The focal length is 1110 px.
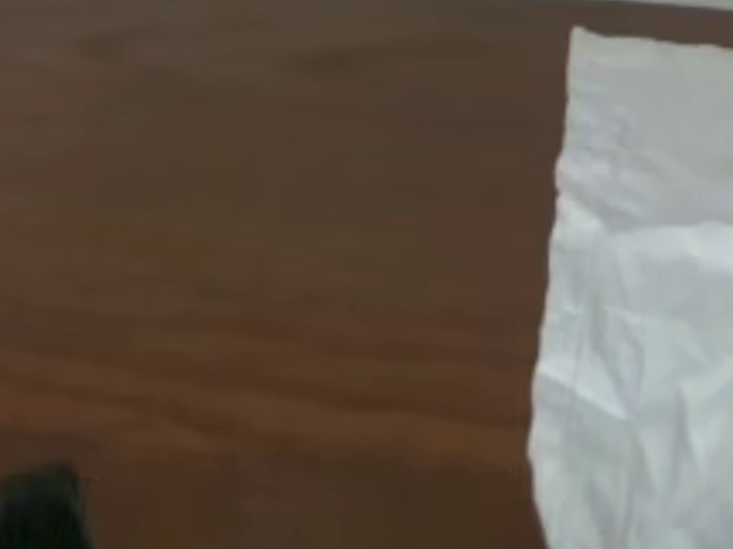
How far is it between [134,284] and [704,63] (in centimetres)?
28.3

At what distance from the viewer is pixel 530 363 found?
36.2cm

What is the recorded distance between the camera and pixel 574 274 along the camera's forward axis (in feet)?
1.287

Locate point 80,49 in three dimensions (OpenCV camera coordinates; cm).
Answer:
(-12.8, -10.6, 54.9)

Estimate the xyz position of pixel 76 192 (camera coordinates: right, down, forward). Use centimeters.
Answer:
(-10.5, -3.2, 45.3)

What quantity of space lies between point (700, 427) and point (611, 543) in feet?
0.174

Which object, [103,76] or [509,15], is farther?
[509,15]

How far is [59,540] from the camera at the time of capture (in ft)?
0.337

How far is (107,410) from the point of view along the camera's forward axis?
0.360 metres

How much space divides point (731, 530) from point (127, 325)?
0.203 meters

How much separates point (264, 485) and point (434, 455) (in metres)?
0.048

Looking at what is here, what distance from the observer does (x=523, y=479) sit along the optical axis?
32.5 centimetres

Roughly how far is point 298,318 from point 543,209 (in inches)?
4.22

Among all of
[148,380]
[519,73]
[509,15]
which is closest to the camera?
[148,380]

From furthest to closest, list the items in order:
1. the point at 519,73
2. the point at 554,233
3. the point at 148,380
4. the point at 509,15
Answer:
the point at 509,15 > the point at 519,73 > the point at 554,233 > the point at 148,380

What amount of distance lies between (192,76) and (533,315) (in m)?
0.222

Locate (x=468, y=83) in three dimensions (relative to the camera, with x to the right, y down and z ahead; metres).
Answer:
(0.048, -0.089, 0.515)

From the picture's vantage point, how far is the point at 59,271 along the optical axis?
41.4 cm

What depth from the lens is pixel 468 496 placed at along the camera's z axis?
12.64 inches

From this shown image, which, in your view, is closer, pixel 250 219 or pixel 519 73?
pixel 250 219

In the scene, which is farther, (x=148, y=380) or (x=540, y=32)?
(x=540, y=32)

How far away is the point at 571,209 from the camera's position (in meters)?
0.422

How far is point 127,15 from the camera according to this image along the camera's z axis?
1.900 ft
